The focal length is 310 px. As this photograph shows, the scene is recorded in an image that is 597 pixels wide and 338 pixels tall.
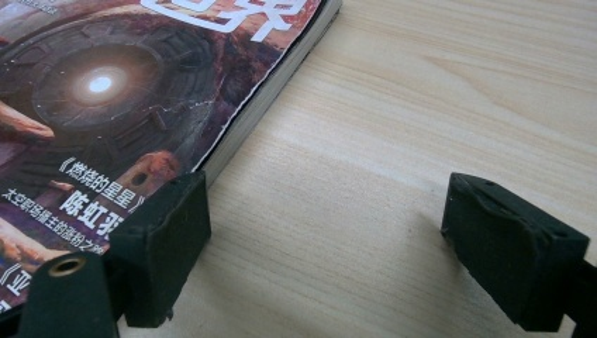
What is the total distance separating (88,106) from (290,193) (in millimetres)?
91

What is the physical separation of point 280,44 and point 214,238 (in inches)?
3.46

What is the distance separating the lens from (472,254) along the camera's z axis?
0.257 ft

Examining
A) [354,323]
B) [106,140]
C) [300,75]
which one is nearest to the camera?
[354,323]

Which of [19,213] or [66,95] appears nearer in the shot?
[19,213]

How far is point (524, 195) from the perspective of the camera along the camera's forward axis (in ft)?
0.35

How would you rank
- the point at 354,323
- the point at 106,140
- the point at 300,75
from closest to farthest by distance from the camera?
the point at 354,323
the point at 106,140
the point at 300,75

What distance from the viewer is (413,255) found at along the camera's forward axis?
0.10 meters

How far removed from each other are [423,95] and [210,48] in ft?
0.32

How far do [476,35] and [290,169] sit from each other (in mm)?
116

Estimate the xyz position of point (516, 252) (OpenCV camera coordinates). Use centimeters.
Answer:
(4.5, 1.8, 6.3)

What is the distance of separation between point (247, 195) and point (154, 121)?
0.154ft

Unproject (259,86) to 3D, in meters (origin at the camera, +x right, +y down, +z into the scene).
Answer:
(-0.015, -0.033, 0.124)

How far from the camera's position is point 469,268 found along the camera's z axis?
0.08 metres

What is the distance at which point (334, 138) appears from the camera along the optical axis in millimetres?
121

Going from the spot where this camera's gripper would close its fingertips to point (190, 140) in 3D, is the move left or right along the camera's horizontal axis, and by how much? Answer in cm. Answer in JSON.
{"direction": "left", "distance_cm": 4.8}

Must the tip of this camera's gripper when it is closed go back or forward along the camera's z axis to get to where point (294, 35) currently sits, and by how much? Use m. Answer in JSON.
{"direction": "forward", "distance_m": 0.026}

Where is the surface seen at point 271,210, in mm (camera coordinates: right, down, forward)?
(-9, 15, 107)

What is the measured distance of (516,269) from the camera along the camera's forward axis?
0.208ft

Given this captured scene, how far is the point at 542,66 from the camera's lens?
13.8cm

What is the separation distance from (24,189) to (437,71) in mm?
167

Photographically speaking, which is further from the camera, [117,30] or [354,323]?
[117,30]

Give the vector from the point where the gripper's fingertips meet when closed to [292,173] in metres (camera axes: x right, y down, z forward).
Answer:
(-0.011, -0.005, 0.002)

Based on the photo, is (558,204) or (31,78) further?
(31,78)

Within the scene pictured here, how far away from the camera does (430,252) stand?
101mm

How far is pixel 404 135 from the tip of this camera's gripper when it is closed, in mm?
39

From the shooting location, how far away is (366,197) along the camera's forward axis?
109 millimetres
